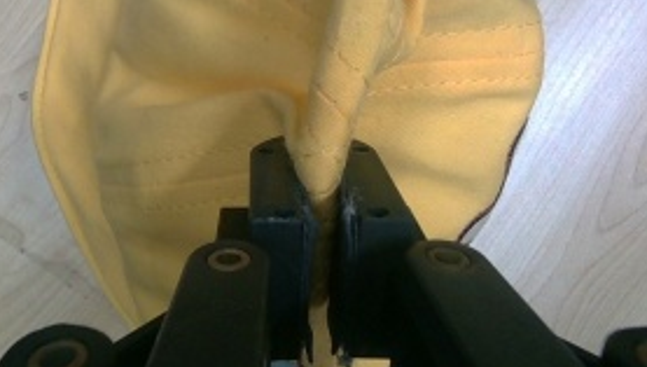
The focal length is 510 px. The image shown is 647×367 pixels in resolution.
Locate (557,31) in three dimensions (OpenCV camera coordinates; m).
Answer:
(0.110, -0.073, 0.253)

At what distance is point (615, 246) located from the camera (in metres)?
0.262

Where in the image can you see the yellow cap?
(258,33)

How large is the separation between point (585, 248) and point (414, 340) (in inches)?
8.57

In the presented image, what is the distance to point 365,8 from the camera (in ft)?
0.276

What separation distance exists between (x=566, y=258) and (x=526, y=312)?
0.708 ft

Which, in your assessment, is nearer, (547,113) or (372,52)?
(372,52)

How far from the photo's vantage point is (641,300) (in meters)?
0.265

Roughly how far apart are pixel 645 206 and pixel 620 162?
0.081 feet

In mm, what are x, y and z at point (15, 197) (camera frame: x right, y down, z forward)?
(-159, 7, 244)

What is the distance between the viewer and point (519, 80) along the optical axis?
146mm

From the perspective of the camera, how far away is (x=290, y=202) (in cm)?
8.6

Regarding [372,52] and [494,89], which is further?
[494,89]

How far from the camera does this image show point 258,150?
0.109 m

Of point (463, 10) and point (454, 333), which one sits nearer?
point (454, 333)

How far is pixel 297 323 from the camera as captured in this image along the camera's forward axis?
8.5cm

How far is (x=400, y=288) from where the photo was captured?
0.254 feet

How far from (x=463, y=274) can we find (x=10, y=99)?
0.251 m
